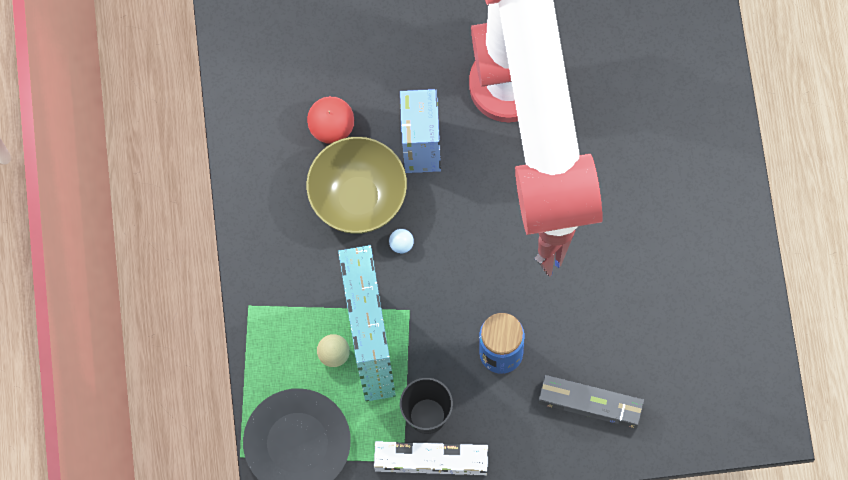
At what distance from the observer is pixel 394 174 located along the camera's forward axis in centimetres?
421.8

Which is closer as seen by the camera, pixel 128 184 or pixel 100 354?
pixel 100 354

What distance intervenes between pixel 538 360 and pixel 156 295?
1082 millimetres

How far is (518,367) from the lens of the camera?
13.611 ft

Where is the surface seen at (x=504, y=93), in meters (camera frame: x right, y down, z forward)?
(0.142, -0.258, 4.210)

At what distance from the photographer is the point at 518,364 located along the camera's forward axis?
4.134 metres

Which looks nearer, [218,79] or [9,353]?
[218,79]

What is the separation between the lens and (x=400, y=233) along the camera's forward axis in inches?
164.48

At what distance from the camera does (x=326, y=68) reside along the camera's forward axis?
4309mm

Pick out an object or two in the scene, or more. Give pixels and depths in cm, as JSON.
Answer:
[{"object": "bowl", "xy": [356, 185], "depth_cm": 424.3}, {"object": "cup", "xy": [426, 405], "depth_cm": 413.0}]

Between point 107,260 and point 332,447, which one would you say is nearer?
point 332,447

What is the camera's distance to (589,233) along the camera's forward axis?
4.212 m

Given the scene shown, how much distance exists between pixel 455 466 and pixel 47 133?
3.010 feet

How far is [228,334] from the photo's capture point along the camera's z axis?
417.7cm

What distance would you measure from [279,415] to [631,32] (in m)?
0.940

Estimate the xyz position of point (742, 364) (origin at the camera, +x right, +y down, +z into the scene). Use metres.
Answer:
(0.551, 0.216, 4.141)

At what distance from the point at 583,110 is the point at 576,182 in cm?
70.7

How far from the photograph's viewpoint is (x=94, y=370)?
14.472 feet
